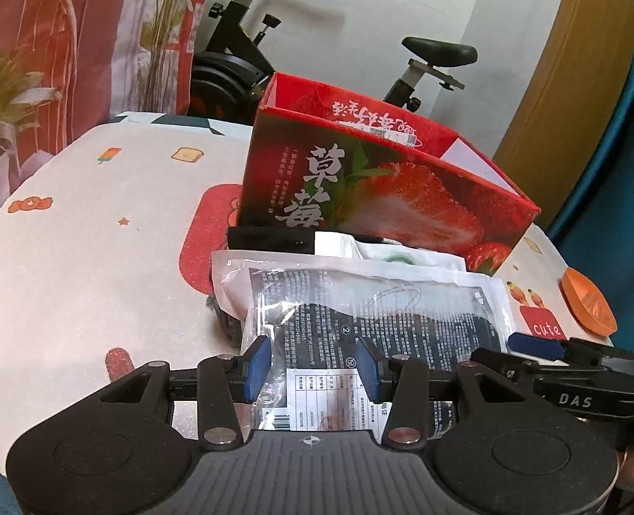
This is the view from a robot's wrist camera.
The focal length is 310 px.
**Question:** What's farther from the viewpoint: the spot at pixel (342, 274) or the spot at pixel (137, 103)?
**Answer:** It's the spot at pixel (137, 103).

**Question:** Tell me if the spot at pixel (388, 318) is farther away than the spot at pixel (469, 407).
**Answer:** yep

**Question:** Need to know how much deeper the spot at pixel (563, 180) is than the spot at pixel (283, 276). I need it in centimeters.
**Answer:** It's 51.4 centimeters deeper.

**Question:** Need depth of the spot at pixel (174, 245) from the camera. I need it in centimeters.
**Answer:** Roughly 25.8 centimeters from the viewpoint.

